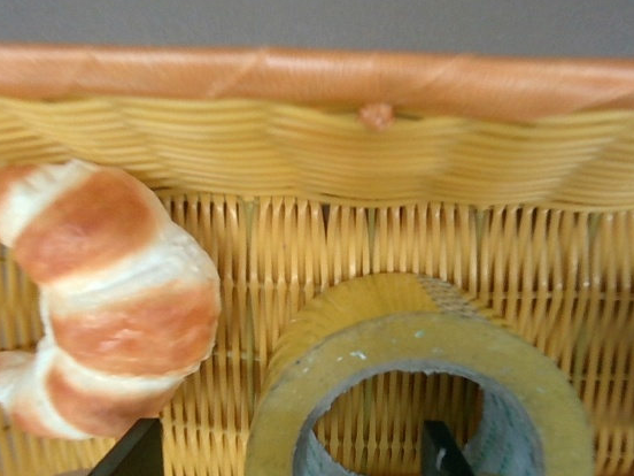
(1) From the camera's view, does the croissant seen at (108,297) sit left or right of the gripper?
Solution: left
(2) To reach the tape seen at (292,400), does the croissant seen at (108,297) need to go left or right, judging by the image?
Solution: right
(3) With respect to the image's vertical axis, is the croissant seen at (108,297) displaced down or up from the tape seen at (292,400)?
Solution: up
